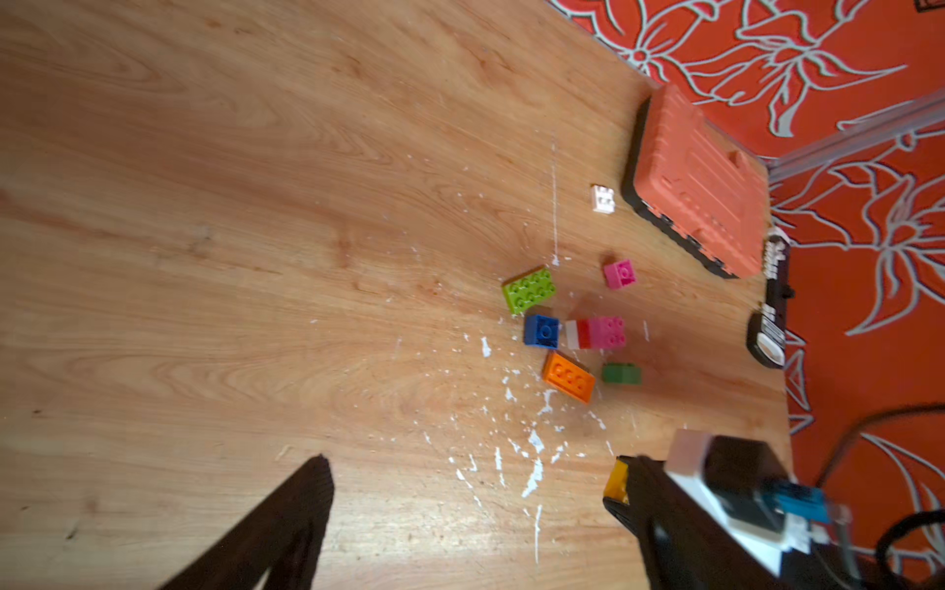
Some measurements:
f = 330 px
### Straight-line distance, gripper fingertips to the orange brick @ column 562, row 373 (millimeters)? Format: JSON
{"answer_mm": 298}

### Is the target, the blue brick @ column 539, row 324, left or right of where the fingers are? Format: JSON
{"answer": "right"}

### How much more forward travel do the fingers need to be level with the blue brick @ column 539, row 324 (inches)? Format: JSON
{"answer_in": 9.7}

